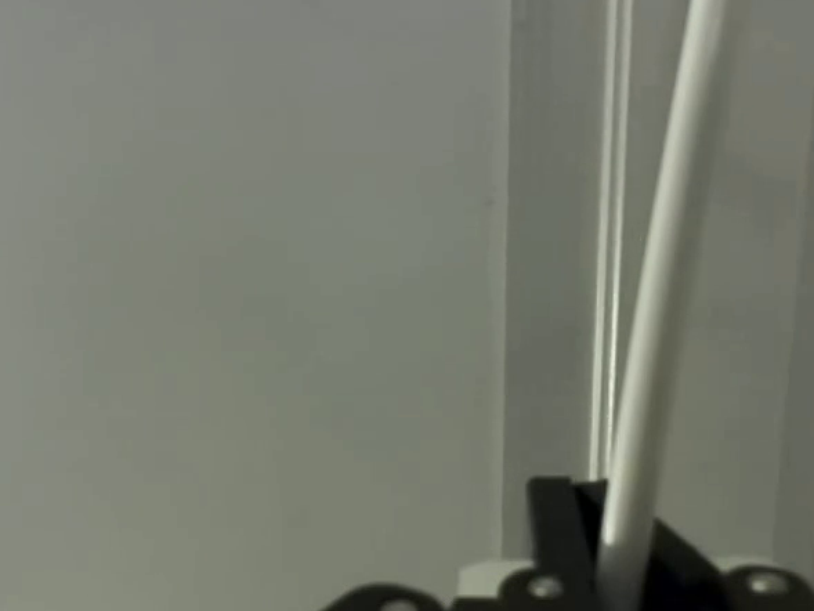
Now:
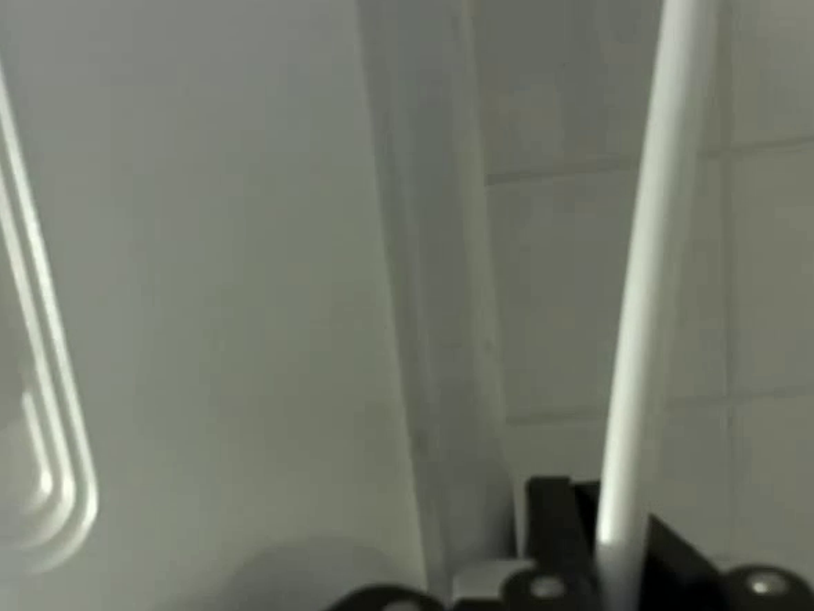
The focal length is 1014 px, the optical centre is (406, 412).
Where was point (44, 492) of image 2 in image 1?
out of view
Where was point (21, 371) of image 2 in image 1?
out of view
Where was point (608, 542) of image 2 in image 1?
on the gripper
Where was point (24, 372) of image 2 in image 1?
out of view
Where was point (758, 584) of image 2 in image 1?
on the gripper
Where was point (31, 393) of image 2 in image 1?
out of view
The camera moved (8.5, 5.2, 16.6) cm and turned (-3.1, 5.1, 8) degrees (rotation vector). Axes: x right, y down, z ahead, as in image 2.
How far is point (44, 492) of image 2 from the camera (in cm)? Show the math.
Match in image 1: out of view, so can't triangulate
Depth ≈ 15.1 cm
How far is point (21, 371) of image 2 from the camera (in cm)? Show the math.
Match in image 1: out of view, so can't triangulate
Depth ≈ 14.5 cm
